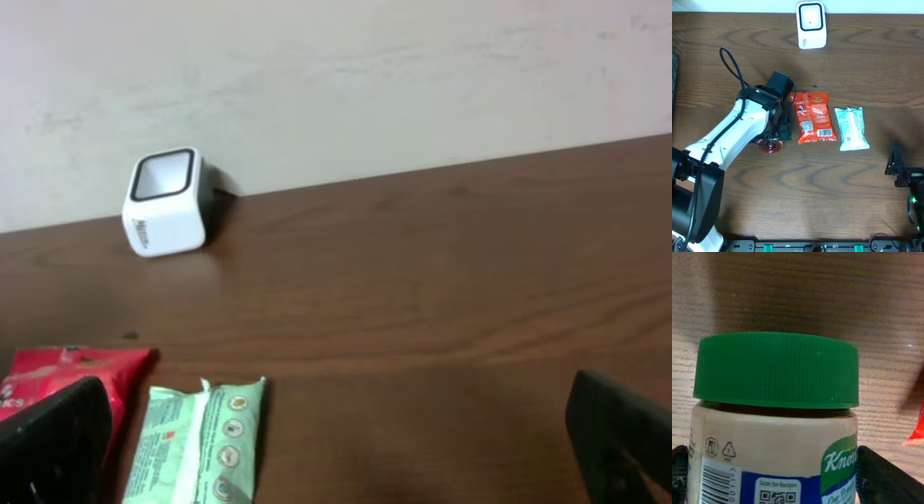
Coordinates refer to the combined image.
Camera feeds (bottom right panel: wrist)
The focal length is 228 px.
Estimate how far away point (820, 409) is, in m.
0.07
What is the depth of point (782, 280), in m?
0.12
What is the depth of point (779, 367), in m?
0.07
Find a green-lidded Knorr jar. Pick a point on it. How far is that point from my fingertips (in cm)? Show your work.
Where the fingertips would meet: pixel (766, 458), depth ≈ 9.5 cm
Green-lidded Knorr jar: pixel (774, 420), depth ≈ 6.6 cm
Forward = object depth − fingertip depth = 6.6 − 9.5 = -2.9 cm
Right of the fingertips ≈ 0.3 cm
Down from the fingertips ≈ -2.1 cm
Distance = √(forward² + right² + down²) = √((-2.9)² + 0.3² + (-2.1)²) = 3.6 cm
